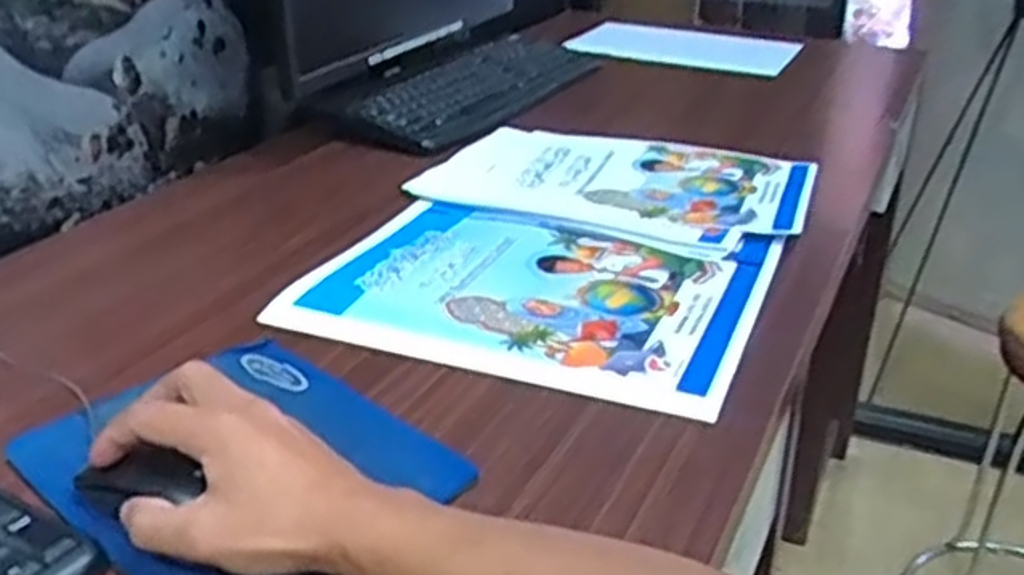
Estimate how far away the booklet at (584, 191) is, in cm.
92.7
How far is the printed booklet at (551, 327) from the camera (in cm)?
74.4
